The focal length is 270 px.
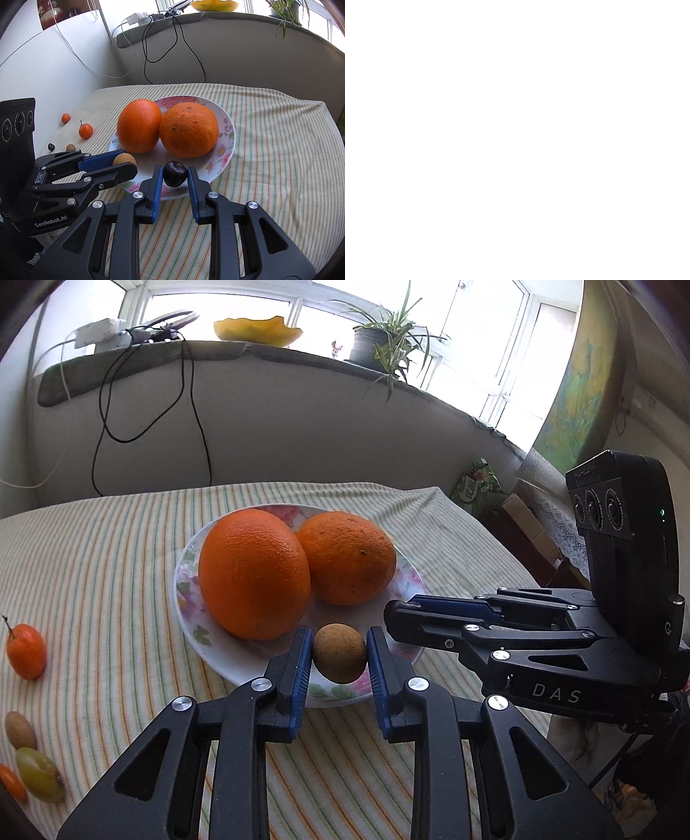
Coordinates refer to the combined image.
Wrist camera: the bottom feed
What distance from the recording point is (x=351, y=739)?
12.7 centimetres

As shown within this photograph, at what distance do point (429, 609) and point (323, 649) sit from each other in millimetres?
78

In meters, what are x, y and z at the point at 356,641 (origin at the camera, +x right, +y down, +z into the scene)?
(0.007, 0.032, 0.111)

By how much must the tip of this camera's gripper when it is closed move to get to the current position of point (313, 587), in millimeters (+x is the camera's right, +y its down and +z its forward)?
(-17, -21, 39)

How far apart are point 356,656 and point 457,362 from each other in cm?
183.2

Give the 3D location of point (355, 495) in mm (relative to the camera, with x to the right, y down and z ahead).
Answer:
(21, -97, 354)

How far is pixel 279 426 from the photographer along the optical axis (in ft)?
1.493

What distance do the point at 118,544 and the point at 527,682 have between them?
0.951 ft

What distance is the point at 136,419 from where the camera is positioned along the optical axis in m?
0.300

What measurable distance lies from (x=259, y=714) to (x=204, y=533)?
0.484 ft

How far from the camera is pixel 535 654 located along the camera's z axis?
0.076 m

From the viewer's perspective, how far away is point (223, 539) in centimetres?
12.5

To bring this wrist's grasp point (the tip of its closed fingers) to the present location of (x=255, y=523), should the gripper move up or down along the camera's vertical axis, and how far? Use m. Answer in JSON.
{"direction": "up", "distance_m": 0.057}

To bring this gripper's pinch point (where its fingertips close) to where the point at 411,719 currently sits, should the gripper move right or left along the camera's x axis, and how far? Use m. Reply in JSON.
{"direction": "right", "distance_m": 0.021}

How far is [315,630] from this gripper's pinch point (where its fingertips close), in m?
0.046

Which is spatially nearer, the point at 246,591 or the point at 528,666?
the point at 528,666

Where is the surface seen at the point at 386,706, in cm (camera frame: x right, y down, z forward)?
(1.4, 4.3, 7.2)

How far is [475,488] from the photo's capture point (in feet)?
2.437

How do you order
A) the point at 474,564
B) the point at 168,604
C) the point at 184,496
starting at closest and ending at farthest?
the point at 168,604 < the point at 184,496 < the point at 474,564

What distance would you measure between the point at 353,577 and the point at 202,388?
43.1cm

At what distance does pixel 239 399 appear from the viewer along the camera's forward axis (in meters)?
0.380

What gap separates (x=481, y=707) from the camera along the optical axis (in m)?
0.066

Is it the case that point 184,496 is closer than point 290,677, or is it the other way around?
point 290,677

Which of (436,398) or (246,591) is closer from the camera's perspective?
(246,591)

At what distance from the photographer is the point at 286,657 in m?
0.097

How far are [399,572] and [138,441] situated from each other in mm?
478

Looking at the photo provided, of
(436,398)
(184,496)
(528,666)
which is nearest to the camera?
(528,666)
